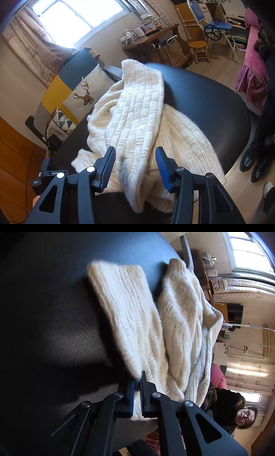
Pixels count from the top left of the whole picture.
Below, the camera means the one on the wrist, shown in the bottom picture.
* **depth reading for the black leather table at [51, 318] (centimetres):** 7
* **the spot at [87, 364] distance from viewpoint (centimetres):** 10
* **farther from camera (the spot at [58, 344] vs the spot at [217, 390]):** spot at [217, 390]
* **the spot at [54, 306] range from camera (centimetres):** 7
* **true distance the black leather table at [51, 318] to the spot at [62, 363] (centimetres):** 4
